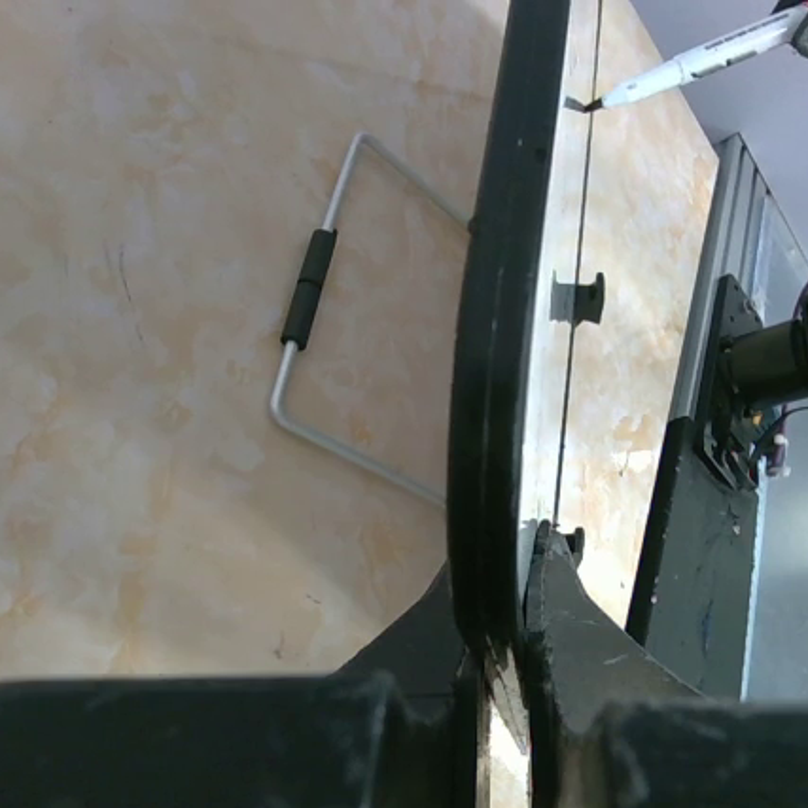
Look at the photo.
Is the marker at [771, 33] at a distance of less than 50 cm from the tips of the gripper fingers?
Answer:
yes
